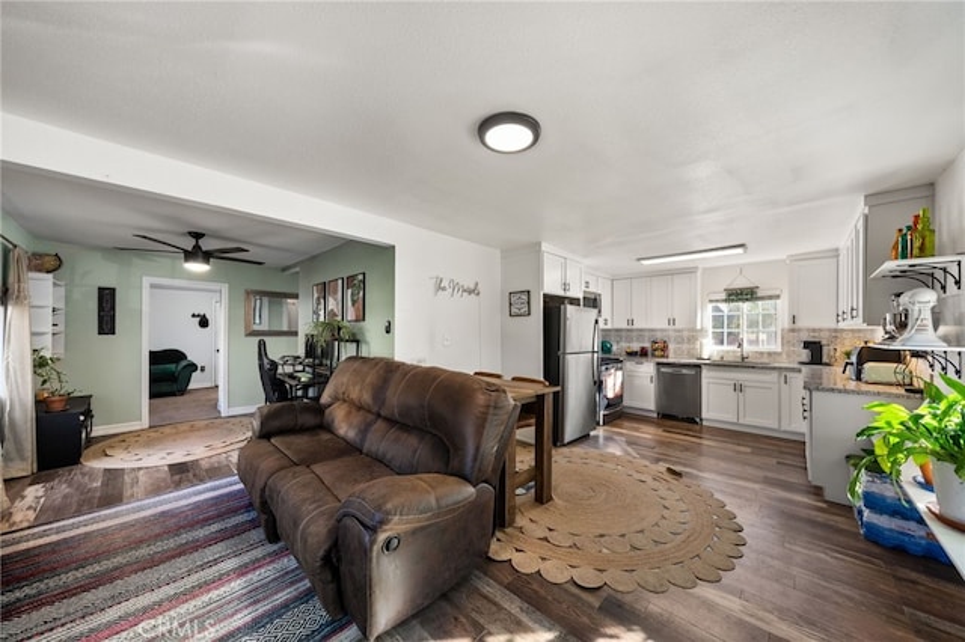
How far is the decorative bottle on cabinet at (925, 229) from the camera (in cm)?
212.1
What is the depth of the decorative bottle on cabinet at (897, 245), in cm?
226.8
